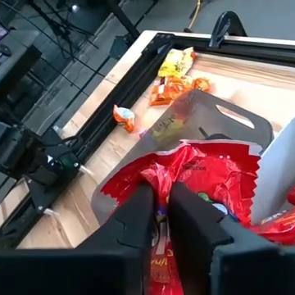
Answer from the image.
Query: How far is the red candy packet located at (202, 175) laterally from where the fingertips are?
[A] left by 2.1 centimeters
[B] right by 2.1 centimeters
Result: B
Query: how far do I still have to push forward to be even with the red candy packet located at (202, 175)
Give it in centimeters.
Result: 2.1 centimeters
